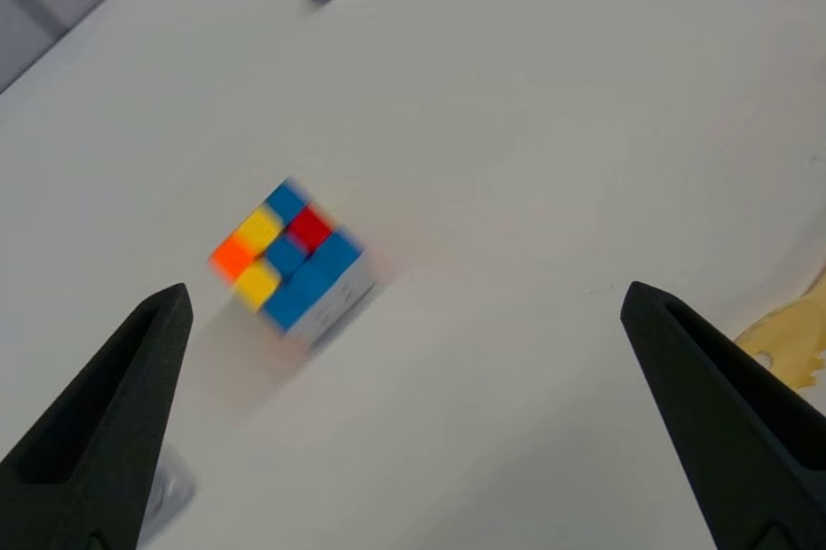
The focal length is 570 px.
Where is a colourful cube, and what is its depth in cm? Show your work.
Position in the image: (289, 260)
Edge pixels: (253, 310), (335, 225)
Apparent span = √((335 - 253)² + (310 - 225)²) = 118 px
Real span ≈ 5.6 cm
Distance = focal length × real span / apparent span = 570 × 5.6 / 118 = 27.1 cm
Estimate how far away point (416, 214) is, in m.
0.33
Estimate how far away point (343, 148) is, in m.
0.34
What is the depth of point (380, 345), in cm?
31.8
